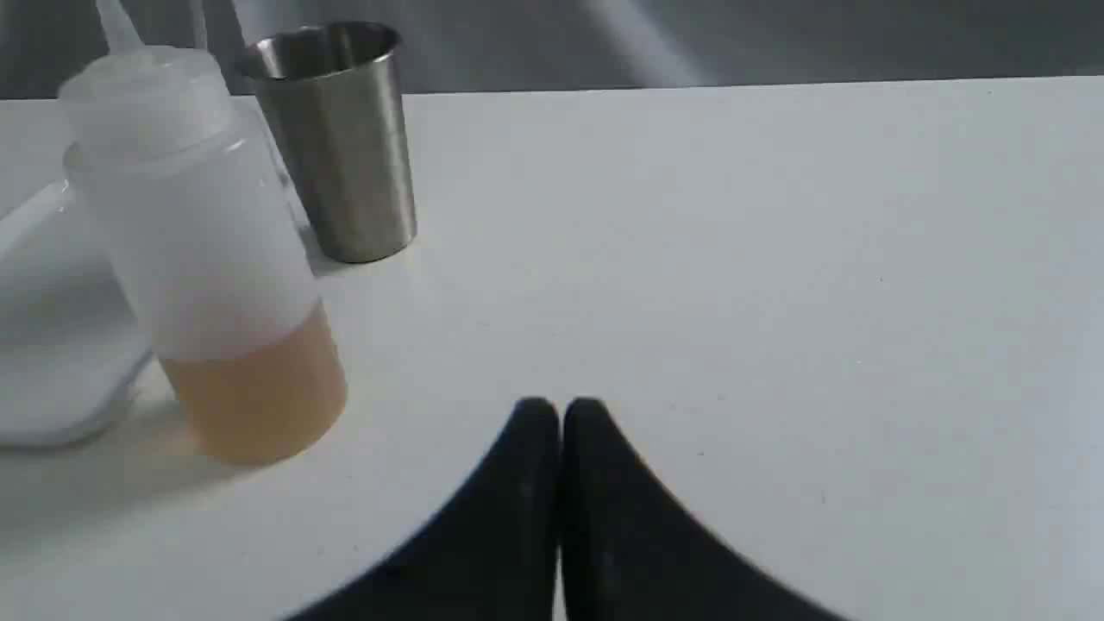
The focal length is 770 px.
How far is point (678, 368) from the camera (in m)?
0.39
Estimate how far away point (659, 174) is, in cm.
55.6
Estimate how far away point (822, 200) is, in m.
0.52
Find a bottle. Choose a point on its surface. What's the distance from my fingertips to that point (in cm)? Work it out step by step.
Where the fingertips would meet: pixel (566, 461), depth: about 12.1 cm
Bottle: pixel (170, 169), depth: about 27.4 cm
Forward = object depth - fingertip depth = 27.4 - 12.1 = 15.3 cm
Right of the fingertips: about -13.7 cm
Down from the fingertips: about -7.0 cm
Straight-line distance = sqrt(forward^2 + right^2 + down^2) = sqrt(15.3^2 + (-13.7)^2 + (-7.0)^2) = 21.7 cm
